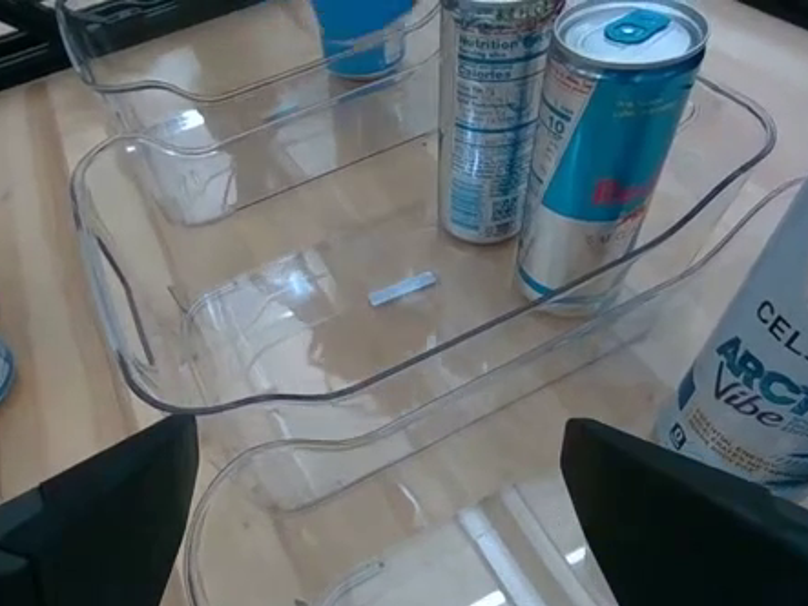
Is it true that the blue-topped can at (626, 55) is anywhere but the right half of the image? -> no
Sliding the camera sideways to centre the blue-topped can at (626, 55), which way should it move, left or right? -> right
